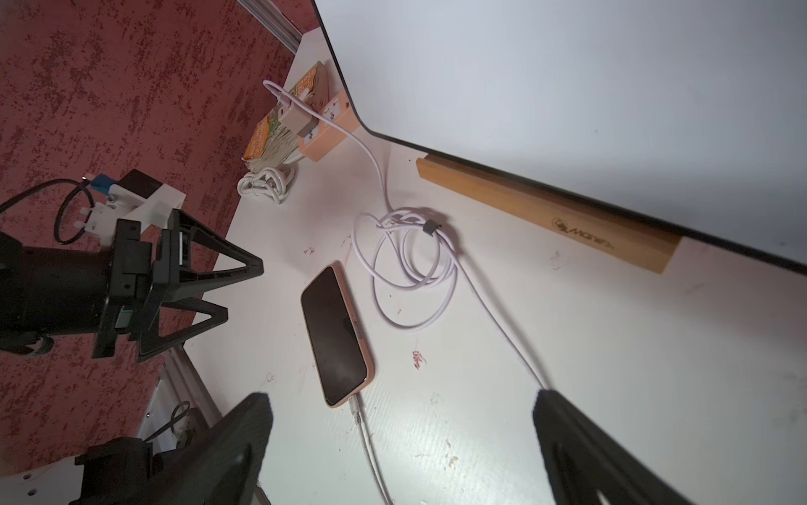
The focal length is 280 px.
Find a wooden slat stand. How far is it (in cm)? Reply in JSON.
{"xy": [631, 240], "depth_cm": 15.7}
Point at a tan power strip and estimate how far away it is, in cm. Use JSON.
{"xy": [323, 137], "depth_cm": 44.8}
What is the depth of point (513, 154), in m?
0.20
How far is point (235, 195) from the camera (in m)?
0.68
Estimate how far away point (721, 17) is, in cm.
9.9
